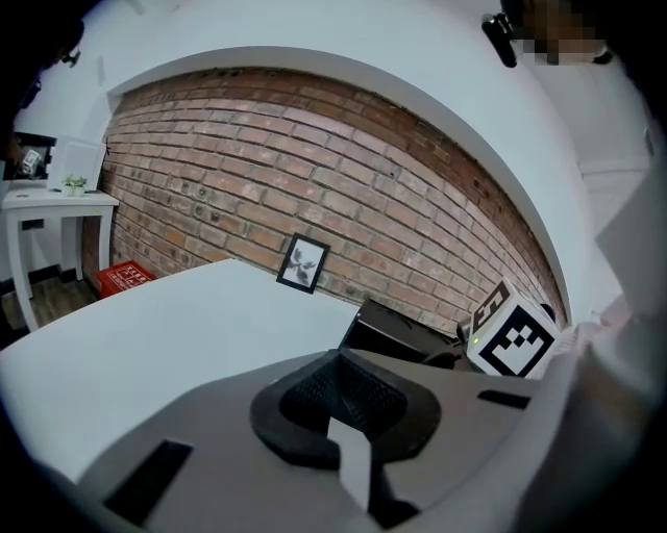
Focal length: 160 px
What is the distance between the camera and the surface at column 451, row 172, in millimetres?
446 mm

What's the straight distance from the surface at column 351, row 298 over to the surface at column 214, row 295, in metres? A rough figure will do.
0.38 m

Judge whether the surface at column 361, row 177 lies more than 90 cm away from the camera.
no

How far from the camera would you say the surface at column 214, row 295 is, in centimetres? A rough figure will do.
25 cm

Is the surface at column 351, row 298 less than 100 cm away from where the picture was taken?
yes

